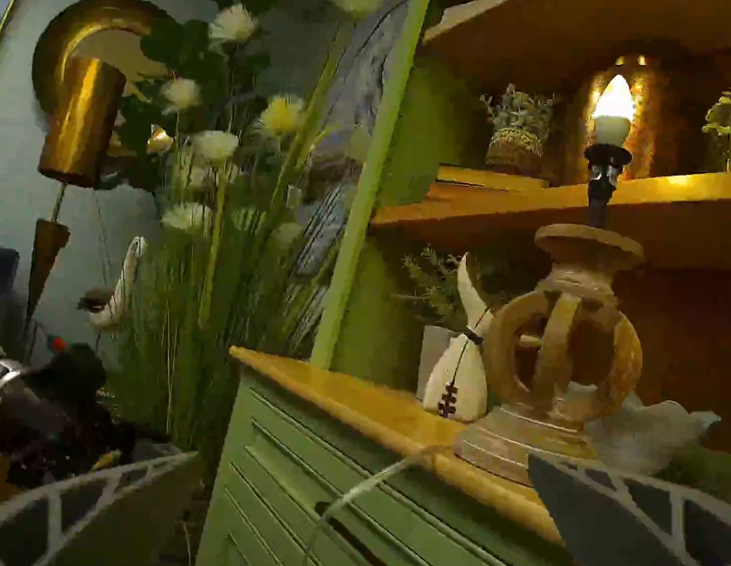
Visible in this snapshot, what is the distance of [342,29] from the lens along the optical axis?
1.25 metres

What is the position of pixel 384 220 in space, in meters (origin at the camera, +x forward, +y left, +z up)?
(0.908, -0.034, 0.119)

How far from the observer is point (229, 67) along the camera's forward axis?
6.475ft

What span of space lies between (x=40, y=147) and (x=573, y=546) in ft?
7.95

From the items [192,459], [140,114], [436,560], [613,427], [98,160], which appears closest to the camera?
[192,459]

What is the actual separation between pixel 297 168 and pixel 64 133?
3.058ft

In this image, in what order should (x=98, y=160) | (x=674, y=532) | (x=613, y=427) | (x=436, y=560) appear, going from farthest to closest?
(x=98, y=160) > (x=613, y=427) > (x=436, y=560) > (x=674, y=532)

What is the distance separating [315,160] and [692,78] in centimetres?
137.3

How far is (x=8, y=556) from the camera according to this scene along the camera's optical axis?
62mm

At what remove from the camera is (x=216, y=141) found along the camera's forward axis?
1210 millimetres

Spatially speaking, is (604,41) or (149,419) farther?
(149,419)

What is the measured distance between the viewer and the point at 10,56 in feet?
6.11

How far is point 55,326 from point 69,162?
0.83 m

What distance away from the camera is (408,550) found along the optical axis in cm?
41.8

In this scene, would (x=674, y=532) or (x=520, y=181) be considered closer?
(x=674, y=532)

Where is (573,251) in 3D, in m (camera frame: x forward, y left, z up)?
(0.419, -0.182, 0.030)

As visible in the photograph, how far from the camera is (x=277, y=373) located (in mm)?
697

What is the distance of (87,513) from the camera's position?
7.5 centimetres

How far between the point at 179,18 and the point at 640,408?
2534 mm

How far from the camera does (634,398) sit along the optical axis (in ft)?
1.62

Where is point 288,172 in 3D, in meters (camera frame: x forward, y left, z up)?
(1.202, 0.189, 0.274)

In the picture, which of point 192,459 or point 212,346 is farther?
point 212,346

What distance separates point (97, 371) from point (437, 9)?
973mm
